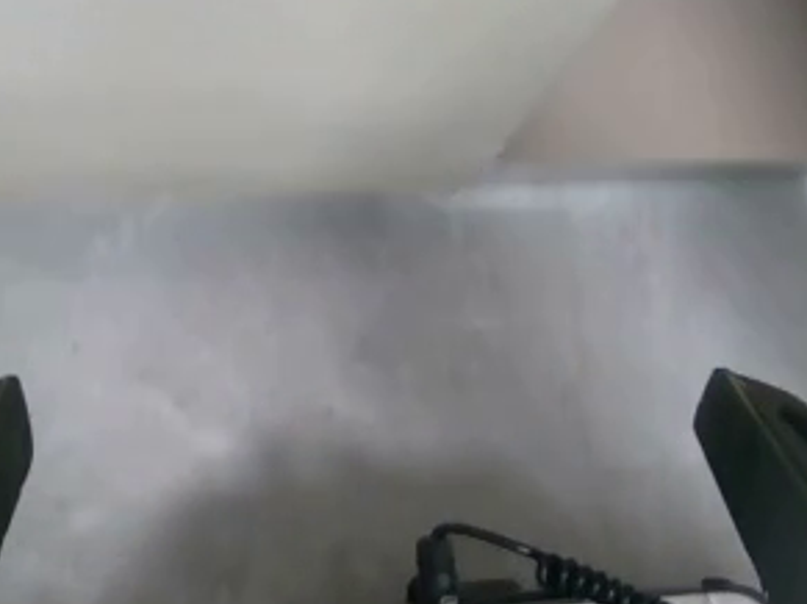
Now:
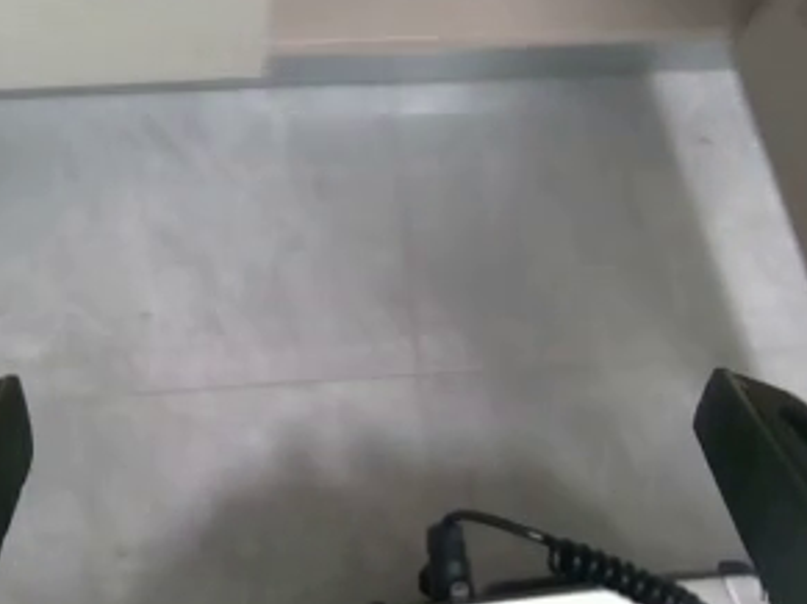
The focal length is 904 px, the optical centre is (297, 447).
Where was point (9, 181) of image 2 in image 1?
[200, 275]
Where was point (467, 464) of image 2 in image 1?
[644, 561]
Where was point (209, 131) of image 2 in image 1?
[394, 228]
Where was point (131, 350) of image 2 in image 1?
[322, 446]
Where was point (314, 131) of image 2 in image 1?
[494, 230]
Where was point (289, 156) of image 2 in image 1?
[471, 255]
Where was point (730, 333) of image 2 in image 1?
out of view
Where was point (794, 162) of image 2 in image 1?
out of view
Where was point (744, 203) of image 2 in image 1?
out of view
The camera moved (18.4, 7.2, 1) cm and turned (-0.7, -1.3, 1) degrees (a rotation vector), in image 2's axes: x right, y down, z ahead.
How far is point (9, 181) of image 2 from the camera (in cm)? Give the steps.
Same point in image 1: (200, 275)
Lens distortion: small
Without the rotation = (200, 275) rotated by (0.7, 1.3, -1) degrees = (217, 265)
Shift in x = 217 - 9 = 208 px
Pixels from centre = 217 - 297 = -80 px
Depth = (focal length * move right - pixels from centre * move ahead) / shift = (904 * 18.4 - (-80) * 1) / 208 = (16633.6 - (-80)) / 208 = 16713.6 / 208 = 80.4 cm
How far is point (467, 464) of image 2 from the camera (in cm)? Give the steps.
Same point in image 1: (644, 561)
Lens distortion: small
Without the rotation = (644, 561) rotated by (0.7, 1.3, -1) degrees = (669, 544)
Shift in x = 669 - 467 = 202 px
Pixels from centre = 669 - 297 = 372 px
Depth = (focal length * move right - pixels from centre * move ahead) / shift = (904 * 18.4 - 372 * 1) / 202 = (16633.6 - 372) / 202 = 16261.6 / 202 = 80.5 cm
